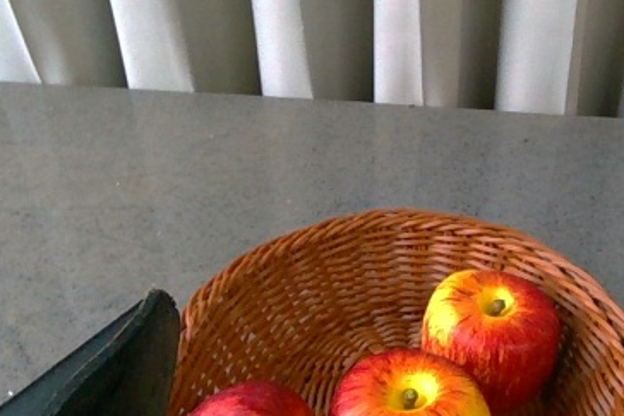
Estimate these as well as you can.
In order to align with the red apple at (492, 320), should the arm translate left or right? right
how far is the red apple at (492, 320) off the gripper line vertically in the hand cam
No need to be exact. down: 16 cm
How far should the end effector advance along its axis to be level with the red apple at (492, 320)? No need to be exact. 18 cm
